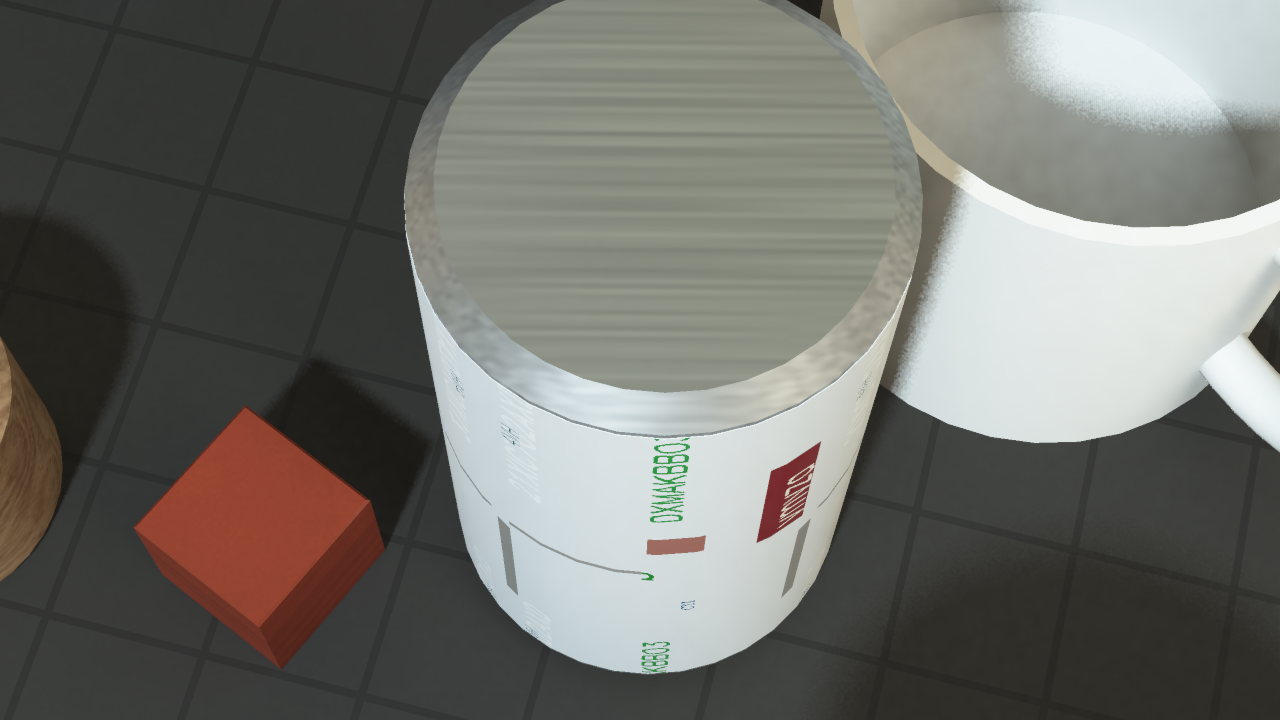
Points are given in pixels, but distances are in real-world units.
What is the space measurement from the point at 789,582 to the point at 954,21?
0.128 meters

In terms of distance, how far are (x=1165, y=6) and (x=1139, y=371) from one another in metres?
0.081

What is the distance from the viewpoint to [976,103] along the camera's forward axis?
41.7 cm

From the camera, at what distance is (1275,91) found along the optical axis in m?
0.395

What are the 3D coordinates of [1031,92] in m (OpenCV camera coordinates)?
(0.074, -0.051, 0.418)

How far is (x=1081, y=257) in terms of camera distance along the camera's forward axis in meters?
0.326

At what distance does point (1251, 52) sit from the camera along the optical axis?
0.398 metres

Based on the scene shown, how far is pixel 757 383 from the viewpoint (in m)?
0.268

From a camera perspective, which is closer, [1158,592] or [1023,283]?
[1023,283]

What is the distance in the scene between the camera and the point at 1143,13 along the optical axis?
16.34 inches

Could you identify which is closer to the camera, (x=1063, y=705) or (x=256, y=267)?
(x=1063, y=705)

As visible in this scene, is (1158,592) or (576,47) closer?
(576,47)

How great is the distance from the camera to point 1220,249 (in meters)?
0.325

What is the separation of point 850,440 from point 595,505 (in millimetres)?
39

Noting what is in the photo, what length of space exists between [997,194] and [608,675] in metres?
0.111

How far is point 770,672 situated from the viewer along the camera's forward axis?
379 mm

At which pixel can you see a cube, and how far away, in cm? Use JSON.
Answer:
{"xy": [262, 536], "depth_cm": 35.8}

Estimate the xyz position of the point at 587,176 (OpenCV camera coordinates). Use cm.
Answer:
(-0.7, -2.3, 27.8)
